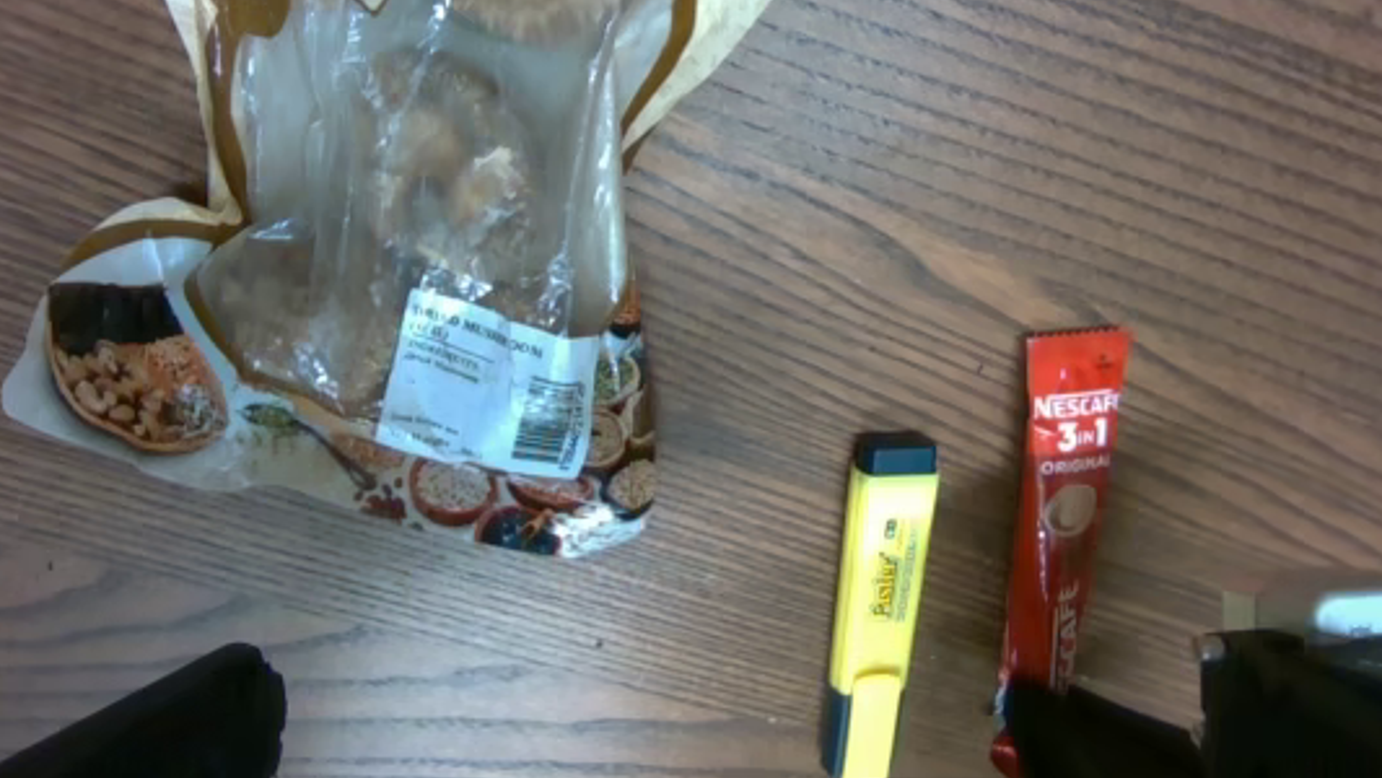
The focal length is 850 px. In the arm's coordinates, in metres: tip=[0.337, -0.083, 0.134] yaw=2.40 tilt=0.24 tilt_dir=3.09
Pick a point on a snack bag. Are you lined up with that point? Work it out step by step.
Snack bag: at (351, 333)
Going straight down, the gripper lands at: (632, 387)
Gap right in the image ≈ -0.062 m
Gap up in the image ≈ 0.016 m
Image right, in the arm's axes = (cos(yaw), sin(yaw)) = (cos(2.40), sin(2.40)) = (-0.737, 0.675)
Image up, in the arm's axes = (-sin(yaw), cos(yaw)) = (-0.675, -0.737)
Move = gap right * image right + gap up * image up = -0.062 * (-0.737, 0.675) + 0.016 * (-0.675, -0.737) = (0.035, -0.054) m
Goal = tip + move = (0.337, -0.083) + (0.035, -0.054) = (0.372, -0.137) m
Distance to move = sqrt(0.035^2 + (-0.054)^2) = 0.064 m
Lined up (within 0.02 m)? 0.064 >= 0.02, so no
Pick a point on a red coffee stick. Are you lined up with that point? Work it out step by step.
Red coffee stick: at (1077, 359)
Going straight down, the gripper lands at: (632, 387)
Gap right in the image ≈ 0.132 m
Gap up in the image ≈ -0.002 m
Image right, in the arm's axes = (cos(yaw), sin(yaw)) = (cos(2.40), sin(2.40)) = (-0.737, 0.675)
Image up, in the arm's axes = (-sin(yaw), cos(yaw)) = (-0.675, -0.737)
Move = gap right * image right + gap up * image up = 0.132 * (-0.737, 0.675) + (-0.002) * (-0.675, -0.737) = (-0.096, 0.091) m
Goal = tip + move = (0.337, -0.083) + (-0.096, 0.091) = (0.241, 0.008) m
Distance to move = sqrt((-0.096)^2 + 0.091^2) = 0.132 m
Lined up (within 0.02 m)? 0.132 >= 0.02, so no
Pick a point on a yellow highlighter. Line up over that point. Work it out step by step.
Yellow highlighter: at (893, 473)
Going straight down, the gripper lands at: (632, 387)
Gap right in the image ≈ 0.074 m
Gap up in the image ≈ -0.032 m
Image right, in the arm's axes = (cos(yaw), sin(yaw)) = (cos(2.40), sin(2.40)) = (-0.737, 0.675)
Image up, in the arm's axes = (-sin(yaw), cos(yaw)) = (-0.675, -0.737)
Move = gap right * image right + gap up * image up = 0.074 * (-0.737, 0.675) + (-0.032) * (-0.675, -0.737) = (-0.033, 0.074) m
Goal = tip + move = (0.337, -0.083) + (-0.033, 0.074) = (0.304, -0.009) m
Distance to move = sqrt((-0.033)^2 + 0.074^2) = 0.081 m
Lined up to begin with (within 0.02 m)? 0.081 >= 0.02, so no
